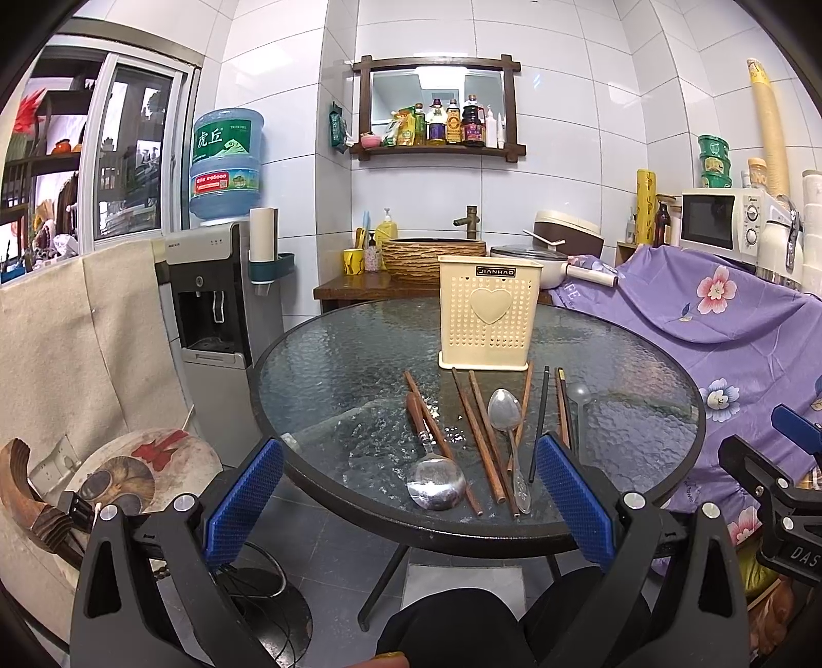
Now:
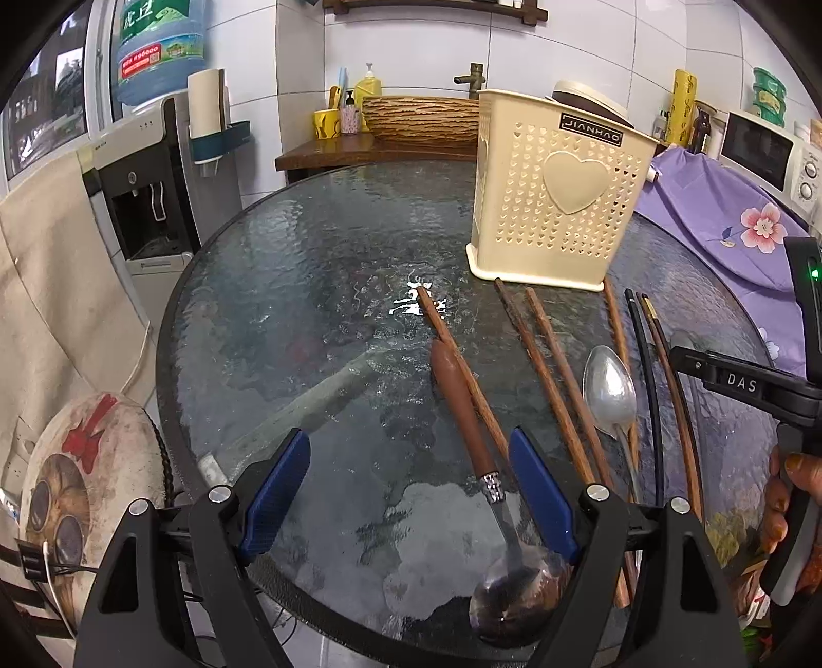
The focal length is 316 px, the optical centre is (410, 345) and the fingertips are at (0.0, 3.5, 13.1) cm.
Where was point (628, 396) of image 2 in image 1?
[512, 410]
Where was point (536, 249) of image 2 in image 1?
[475, 348]
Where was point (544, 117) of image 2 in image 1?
[467, 270]
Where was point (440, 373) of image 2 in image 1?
[408, 406]
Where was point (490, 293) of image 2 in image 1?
[448, 375]
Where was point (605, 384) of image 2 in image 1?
[497, 405]
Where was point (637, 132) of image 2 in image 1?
[524, 265]
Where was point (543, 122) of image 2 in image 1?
[467, 273]
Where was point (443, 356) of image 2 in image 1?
[411, 398]
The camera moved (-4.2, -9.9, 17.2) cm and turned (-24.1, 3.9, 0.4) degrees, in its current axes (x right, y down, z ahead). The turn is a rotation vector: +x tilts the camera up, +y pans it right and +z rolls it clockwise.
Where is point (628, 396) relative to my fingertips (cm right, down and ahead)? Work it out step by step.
Match in image 1: (512, 410)
Lens distortion: too large to triangulate
Depth ≈ 15.4 cm
Right of the camera ≈ 13.0 cm
Down from the camera ≈ 3.0 cm
From the fingertips = (right, down, depth) - fingertips = (13.0, 3.0, 15.4) - (0.0, 3.5, 13.1) = (13.0, -0.5, 2.3) cm
Is that point where the fingertips would close? no
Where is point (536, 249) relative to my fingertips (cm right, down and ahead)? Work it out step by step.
Match in image 1: (475, 348)
Lens distortion: too large to triangulate
Depth ≈ 23.8 cm
Right of the camera ≈ 10.4 cm
Down from the camera ≈ -8.0 cm
From the fingertips = (right, down, depth) - fingertips = (10.4, -8.0, 23.8) - (0.0, 3.5, 13.1) = (10.4, -11.5, 10.7) cm
Is that point where the fingertips would close? no
